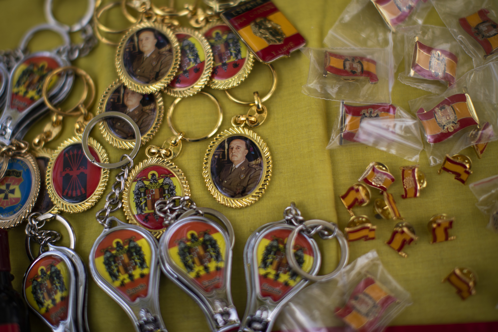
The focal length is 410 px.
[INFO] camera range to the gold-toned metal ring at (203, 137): 8.3 in.
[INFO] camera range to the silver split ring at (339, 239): 7.2 in.
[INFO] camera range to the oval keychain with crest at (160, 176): 7.9 in.
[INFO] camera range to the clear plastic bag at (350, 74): 8.0 in.
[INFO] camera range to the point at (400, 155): 7.7 in.
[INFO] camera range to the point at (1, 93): 9.6 in.
